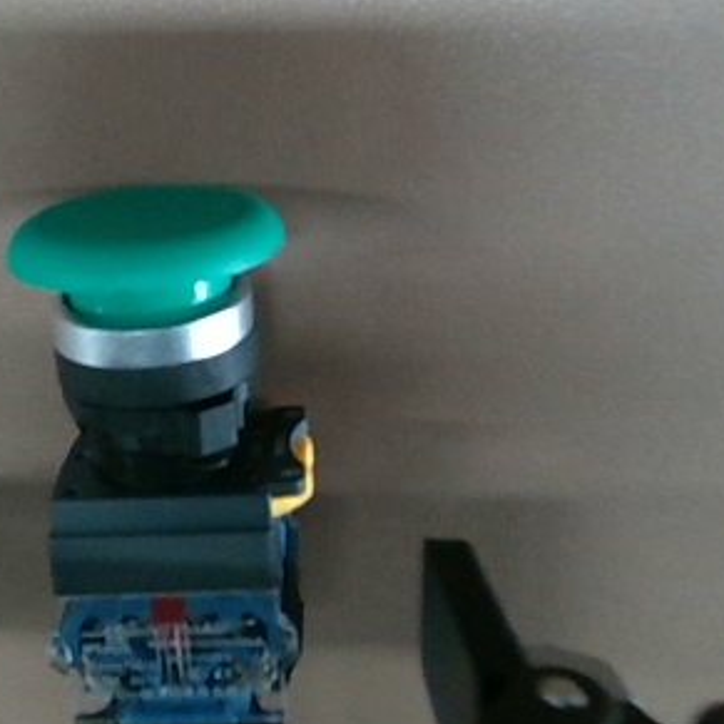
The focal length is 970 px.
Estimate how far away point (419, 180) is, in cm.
15.2
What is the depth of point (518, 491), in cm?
16.2
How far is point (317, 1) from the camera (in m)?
0.15
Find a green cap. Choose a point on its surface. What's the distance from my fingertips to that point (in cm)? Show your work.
Where the fingertips would meet: at (184, 573), depth ≈ 16.4 cm
Green cap: at (133, 255), depth ≈ 13.0 cm
Forward = object depth − fingertip depth = 13.0 − 16.4 = -3.4 cm
Right of the fingertips ≈ -0.5 cm
Down from the fingertips ≈ -5.5 cm
Straight-line distance = √(forward² + right² + down²) = √((-3.4)² + (-0.5)² + (-5.5)²) = 6.5 cm
